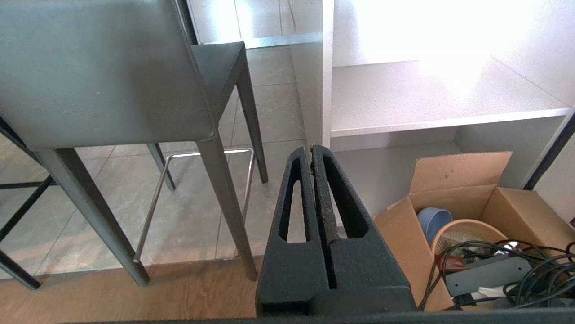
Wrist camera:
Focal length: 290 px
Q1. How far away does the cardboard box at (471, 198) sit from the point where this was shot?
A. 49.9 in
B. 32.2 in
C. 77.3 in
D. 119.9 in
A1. B. 32.2 in

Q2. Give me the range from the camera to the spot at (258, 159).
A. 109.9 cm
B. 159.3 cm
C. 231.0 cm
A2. A. 109.9 cm

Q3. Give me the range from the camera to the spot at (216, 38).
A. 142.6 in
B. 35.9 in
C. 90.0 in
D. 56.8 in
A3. C. 90.0 in

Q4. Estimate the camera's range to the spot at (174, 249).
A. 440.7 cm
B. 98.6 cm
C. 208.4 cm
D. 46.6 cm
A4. B. 98.6 cm

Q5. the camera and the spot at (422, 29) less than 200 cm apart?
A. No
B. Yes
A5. B. Yes

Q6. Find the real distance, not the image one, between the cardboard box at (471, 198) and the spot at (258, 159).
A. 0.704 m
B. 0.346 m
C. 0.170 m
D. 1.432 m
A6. A. 0.704 m

